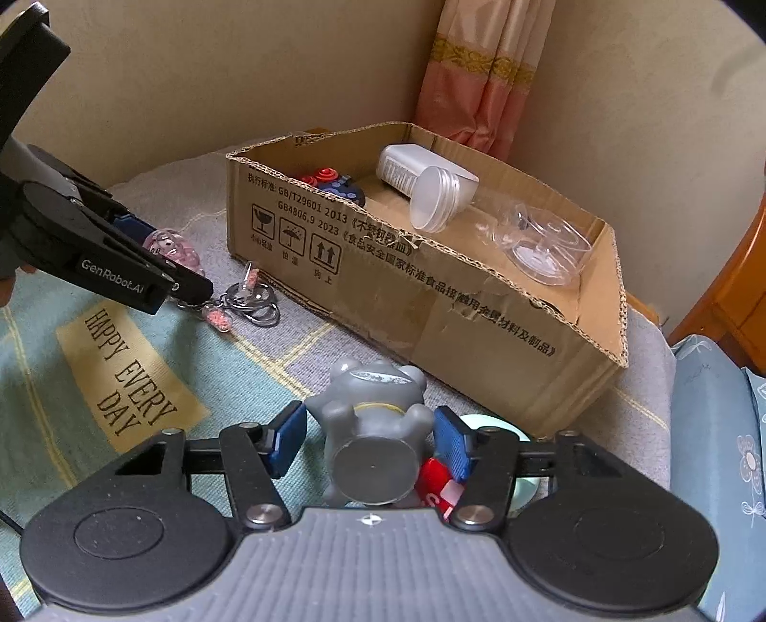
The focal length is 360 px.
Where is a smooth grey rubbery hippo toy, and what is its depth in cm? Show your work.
Pixel: (373, 417)
Endpoints: (325, 432), (431, 431)
Apparent size = sqrt((431 - 325)^2 + (432 - 431)^2) = 106 px
Actual size: about 3.5 cm
Distance from the camera = focal length * actual size / apparent size = 360 * 3.5 / 106 = 11.9 cm
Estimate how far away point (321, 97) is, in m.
0.527
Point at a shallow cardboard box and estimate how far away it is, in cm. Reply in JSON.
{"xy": [533, 350], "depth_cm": 15.3}
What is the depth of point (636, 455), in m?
0.195
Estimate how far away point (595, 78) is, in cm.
63.4
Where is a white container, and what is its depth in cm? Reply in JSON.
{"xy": [437, 186], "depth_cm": 24.7}
